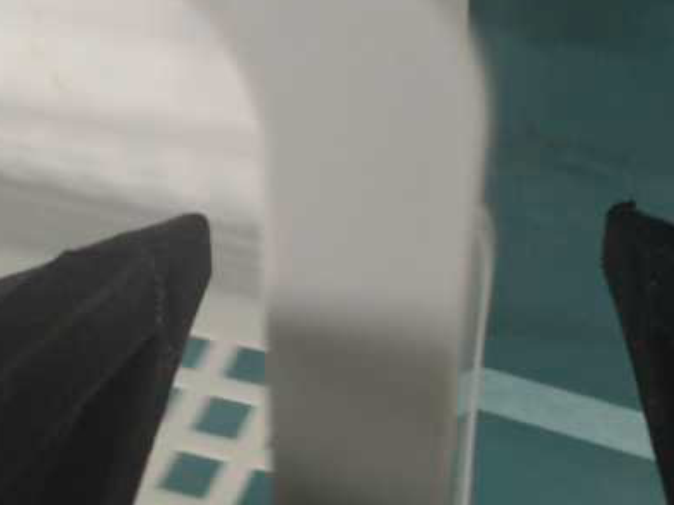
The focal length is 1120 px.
### In this picture, how far from the camera is the point at [535, 184]?
22.2 centimeters

### Depth estimate for the point at [54, 16], please.
22.7 centimeters

### camera to the point at [152, 122] distance pls
23.5 centimeters

### Compute the depth of the point at [566, 73] in camera coordinates.
20.7 centimeters

